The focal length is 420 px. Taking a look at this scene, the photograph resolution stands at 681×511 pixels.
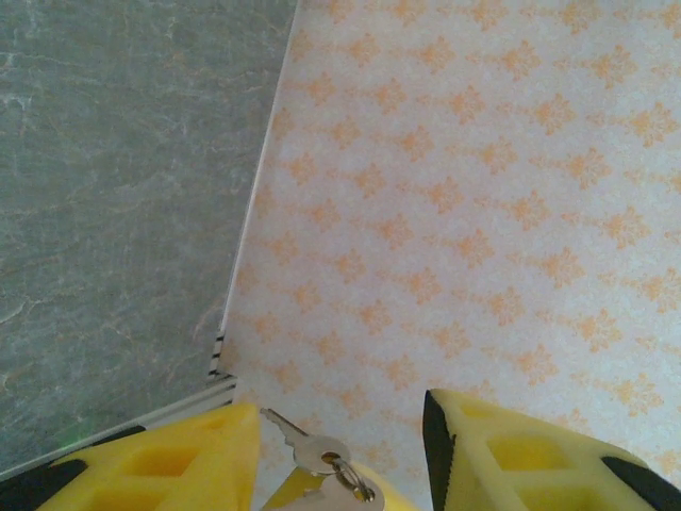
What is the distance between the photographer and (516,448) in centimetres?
7.1

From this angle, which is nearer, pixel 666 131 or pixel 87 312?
pixel 87 312

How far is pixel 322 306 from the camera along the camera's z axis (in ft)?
2.31

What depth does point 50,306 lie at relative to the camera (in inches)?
15.48

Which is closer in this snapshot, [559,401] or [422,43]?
[559,401]

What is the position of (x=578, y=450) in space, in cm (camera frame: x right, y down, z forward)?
(3.8, 3.0, 6.4)

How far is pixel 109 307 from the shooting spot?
17.97 inches

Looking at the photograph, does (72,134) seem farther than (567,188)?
No

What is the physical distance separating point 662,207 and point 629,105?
0.14 m

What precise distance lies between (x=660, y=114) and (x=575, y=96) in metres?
0.11

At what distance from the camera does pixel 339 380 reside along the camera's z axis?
0.69m

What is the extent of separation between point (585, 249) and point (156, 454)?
633mm

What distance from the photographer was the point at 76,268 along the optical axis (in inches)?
16.09

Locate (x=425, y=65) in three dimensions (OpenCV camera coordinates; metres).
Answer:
(0.142, -0.303, 0.660)

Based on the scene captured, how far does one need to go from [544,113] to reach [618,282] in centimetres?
25.8

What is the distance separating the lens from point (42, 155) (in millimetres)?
353

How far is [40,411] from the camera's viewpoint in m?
0.41

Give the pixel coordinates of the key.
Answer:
(311, 449)
